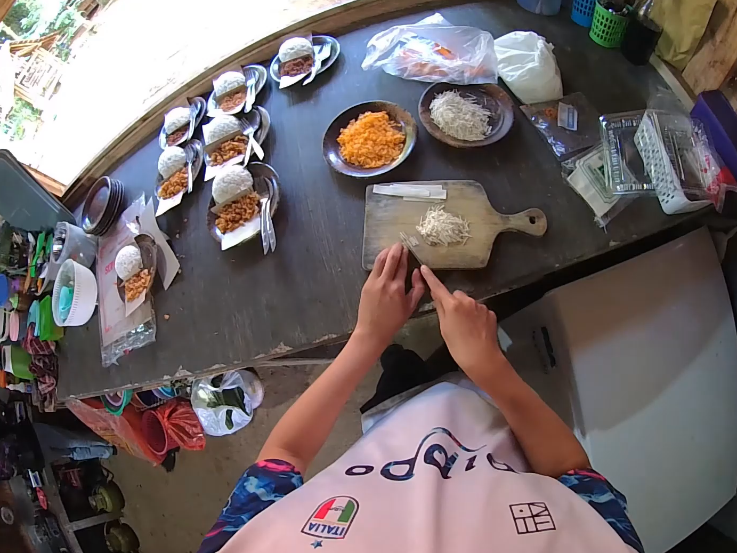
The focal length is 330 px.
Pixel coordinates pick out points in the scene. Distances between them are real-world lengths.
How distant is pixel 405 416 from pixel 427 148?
1.596 ft

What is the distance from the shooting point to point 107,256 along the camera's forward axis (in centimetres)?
79.3

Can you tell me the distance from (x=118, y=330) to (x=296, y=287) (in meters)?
0.590

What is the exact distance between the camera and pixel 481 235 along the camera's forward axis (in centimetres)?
52.1

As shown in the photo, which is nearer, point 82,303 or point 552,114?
point 552,114

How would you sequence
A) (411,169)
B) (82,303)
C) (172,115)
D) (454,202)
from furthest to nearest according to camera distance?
1. (172,115)
2. (82,303)
3. (411,169)
4. (454,202)

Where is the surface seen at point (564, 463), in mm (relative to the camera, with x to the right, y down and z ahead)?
(272, 255, 335)

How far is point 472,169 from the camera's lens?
0.570 metres

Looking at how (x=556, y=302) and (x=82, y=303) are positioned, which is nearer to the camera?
(x=556, y=302)

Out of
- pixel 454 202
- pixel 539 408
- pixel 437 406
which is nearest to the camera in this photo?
pixel 539 408

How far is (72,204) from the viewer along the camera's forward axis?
3.076ft

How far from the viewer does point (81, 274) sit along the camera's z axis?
688 mm

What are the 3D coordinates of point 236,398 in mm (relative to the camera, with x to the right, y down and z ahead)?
(-588, 547, 1311)

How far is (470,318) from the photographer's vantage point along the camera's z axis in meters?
0.422

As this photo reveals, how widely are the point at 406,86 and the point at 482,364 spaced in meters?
0.591

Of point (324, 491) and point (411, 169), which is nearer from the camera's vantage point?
point (324, 491)

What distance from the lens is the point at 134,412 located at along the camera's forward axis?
1406mm

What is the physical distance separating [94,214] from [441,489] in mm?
1178

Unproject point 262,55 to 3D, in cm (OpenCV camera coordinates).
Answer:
(-29.9, -63.9, 75.3)

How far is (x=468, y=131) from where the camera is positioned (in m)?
0.560

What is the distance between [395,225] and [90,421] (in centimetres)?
180.1

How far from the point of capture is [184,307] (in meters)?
0.666

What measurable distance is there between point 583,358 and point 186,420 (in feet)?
5.274
